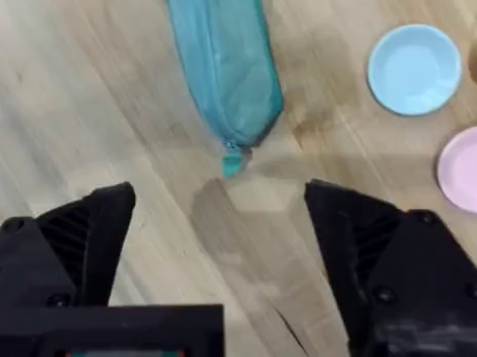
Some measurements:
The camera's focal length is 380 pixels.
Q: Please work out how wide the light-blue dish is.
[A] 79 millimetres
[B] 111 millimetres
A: A
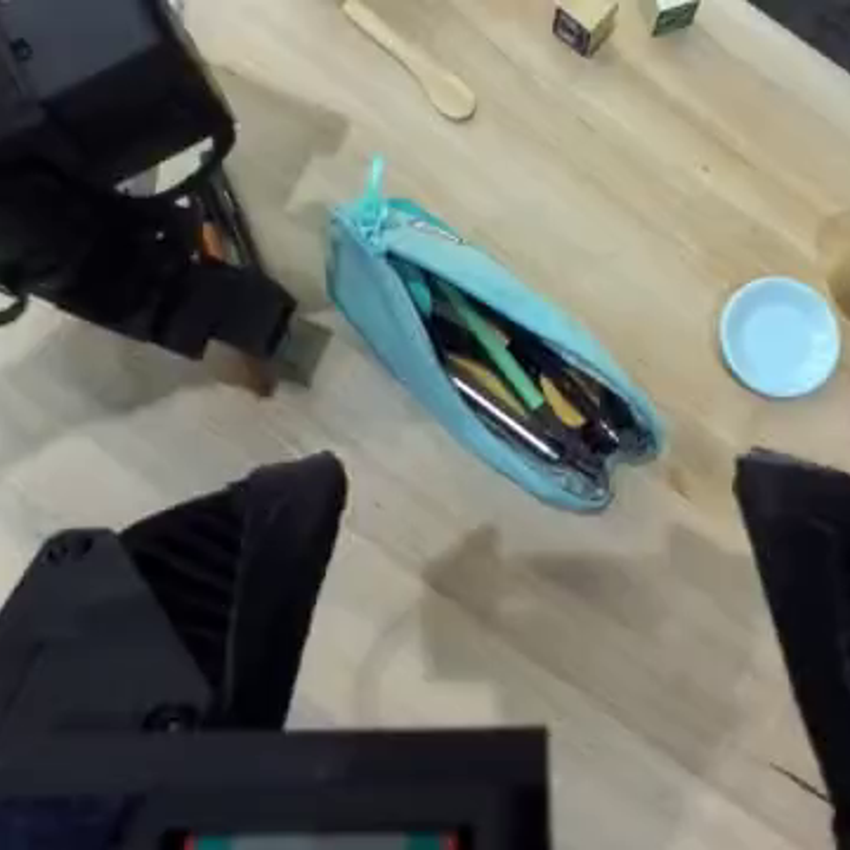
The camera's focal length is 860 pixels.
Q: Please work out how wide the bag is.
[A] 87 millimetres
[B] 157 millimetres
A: A
